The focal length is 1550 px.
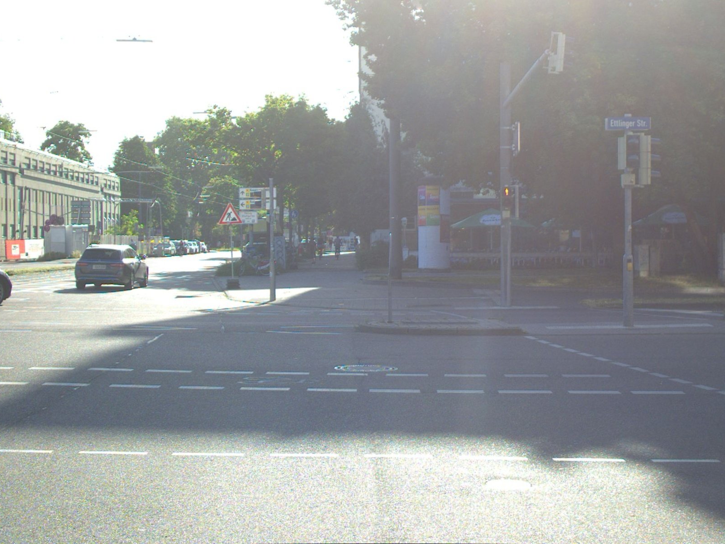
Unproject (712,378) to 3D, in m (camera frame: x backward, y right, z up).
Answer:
(-18.03, 4.08, -1.23)

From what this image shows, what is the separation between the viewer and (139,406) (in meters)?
14.7

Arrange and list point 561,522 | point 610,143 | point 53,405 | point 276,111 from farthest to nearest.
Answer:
point 276,111, point 610,143, point 53,405, point 561,522

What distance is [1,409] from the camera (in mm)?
14223

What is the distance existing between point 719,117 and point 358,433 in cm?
3360

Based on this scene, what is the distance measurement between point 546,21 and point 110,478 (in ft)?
116

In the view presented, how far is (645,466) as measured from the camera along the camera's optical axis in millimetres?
11327

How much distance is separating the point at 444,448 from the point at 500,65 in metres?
33.5

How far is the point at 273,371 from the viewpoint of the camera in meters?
18.5

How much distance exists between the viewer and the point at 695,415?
47.5 ft

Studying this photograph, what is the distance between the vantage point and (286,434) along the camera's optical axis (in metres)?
12.8

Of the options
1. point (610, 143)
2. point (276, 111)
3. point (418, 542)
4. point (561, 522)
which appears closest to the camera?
point (418, 542)

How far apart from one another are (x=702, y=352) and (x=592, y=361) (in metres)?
1.97

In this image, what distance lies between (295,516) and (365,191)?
212 ft

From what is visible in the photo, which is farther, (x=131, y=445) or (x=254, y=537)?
(x=131, y=445)

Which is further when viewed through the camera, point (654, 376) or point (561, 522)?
point (654, 376)

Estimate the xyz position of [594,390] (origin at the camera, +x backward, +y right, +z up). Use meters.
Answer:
(-16.72, 2.51, -1.27)

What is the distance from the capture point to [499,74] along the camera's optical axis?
4431 cm

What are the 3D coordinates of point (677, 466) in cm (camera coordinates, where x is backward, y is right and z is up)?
(-1130, 229, -141)

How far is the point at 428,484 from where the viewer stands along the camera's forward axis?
10275 mm

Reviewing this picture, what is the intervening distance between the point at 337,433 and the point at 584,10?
34782mm

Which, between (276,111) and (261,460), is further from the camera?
(276,111)

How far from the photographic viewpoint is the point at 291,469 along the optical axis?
10784mm
